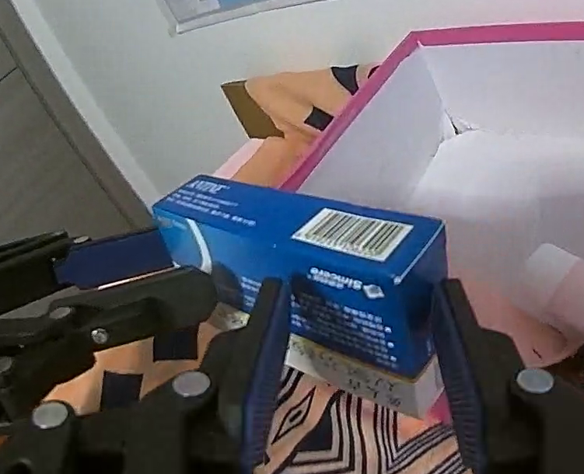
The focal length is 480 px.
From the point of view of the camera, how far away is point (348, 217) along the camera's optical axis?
0.427 feet

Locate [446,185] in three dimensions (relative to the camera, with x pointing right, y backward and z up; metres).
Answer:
(0.115, -0.342, 0.038)

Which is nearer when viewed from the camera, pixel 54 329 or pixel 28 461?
pixel 28 461

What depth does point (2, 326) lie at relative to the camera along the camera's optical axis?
0.419 ft

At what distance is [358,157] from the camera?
1.006ft

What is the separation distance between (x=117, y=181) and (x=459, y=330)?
54.49 inches

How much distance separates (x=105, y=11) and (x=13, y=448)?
901 millimetres

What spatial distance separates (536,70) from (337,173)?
154 mm

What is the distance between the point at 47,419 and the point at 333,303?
7.8 cm

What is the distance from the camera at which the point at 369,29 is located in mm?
418

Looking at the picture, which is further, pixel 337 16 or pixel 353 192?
pixel 337 16

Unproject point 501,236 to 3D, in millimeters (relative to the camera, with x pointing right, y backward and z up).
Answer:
(135, -290, -2)

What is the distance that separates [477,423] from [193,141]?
2.955 feet

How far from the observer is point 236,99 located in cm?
61.4

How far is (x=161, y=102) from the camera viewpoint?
35.10 inches

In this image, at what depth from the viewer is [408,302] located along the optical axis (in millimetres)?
111

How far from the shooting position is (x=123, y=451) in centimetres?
7.3

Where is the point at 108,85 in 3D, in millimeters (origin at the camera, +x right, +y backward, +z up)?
(-453, -1054, 350)

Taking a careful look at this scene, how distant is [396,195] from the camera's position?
34.2 cm

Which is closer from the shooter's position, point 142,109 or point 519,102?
point 519,102

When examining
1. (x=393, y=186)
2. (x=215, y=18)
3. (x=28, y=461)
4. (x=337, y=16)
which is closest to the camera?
(x=28, y=461)

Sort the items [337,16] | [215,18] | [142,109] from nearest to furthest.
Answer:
[337,16], [215,18], [142,109]

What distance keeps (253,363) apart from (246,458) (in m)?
0.021
